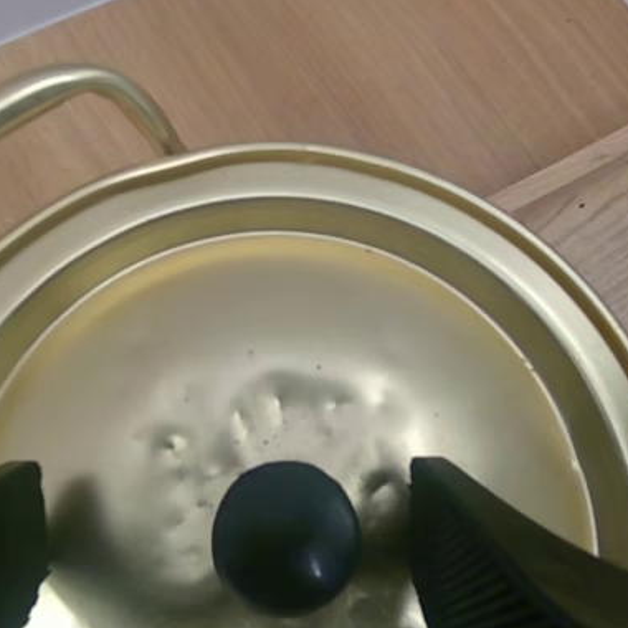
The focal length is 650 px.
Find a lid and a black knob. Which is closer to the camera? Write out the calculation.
Lid: pixel (415, 311), depth ~ 14.6 cm
Black knob: pixel (283, 537), depth ~ 10.1 cm
Comparison: 10.1 < 14.6
Answer: black knob
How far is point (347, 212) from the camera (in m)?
0.148
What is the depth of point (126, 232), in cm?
14.3
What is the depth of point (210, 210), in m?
0.146
